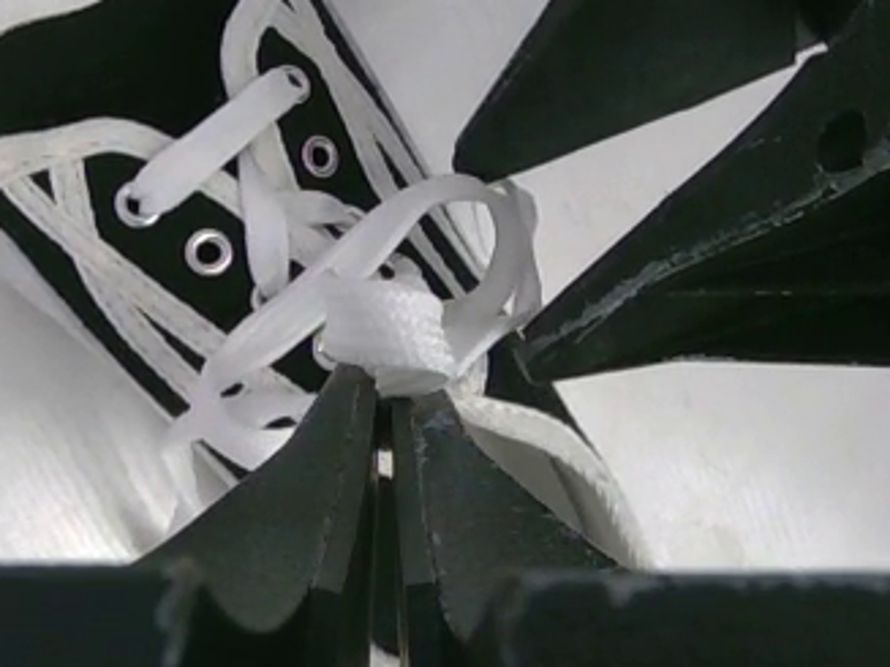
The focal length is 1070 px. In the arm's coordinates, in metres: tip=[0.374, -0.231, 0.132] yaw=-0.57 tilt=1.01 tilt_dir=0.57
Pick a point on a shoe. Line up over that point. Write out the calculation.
Shoe: pixel (83, 39)
Spot straight below the gripper: (233, 353)
Gap right in the image ~ -0.021 m
Gap up in the image ~ 0.058 m
Image right, in the arm's axes = (cos(yaw), sin(yaw)) = (cos(-0.57), sin(-0.57)) = (0.842, -0.540)
Image up, in the arm's axes = (-sin(yaw), cos(yaw)) = (0.540, 0.842)
Move = gap right * image right + gap up * image up = -0.021 * (0.842, -0.540) + 0.058 * (0.540, 0.842) = (0.014, 0.060) m
Goal = tip + move = (0.374, -0.231) + (0.014, 0.060) = (0.388, -0.171) m
Distance to move = sqrt(0.014**2 + 0.060**2) = 0.062 m
Lined up to begin with (within 0.02 m)? 0.062 >= 0.02, so no
